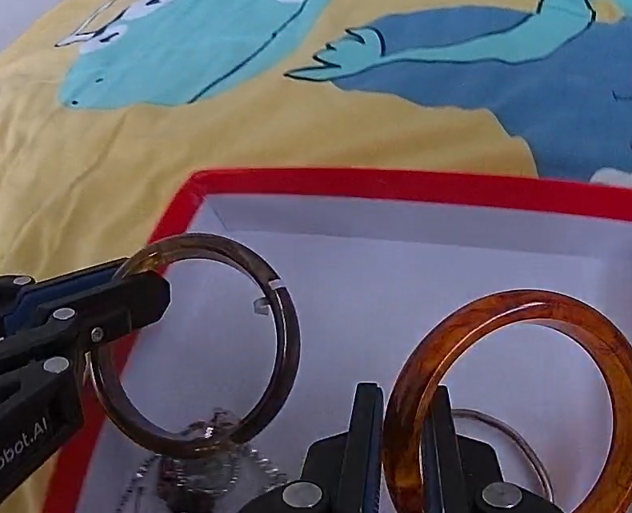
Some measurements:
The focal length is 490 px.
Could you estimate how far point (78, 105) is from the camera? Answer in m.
It's 0.410 metres away.
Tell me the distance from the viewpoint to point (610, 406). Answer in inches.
Somewhere near 5.4 inches.
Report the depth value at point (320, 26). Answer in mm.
358 millimetres or so.
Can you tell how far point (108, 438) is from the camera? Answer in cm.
Roughly 17.4 centimetres.
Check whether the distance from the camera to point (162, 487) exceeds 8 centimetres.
yep
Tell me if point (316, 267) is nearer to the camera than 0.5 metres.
yep
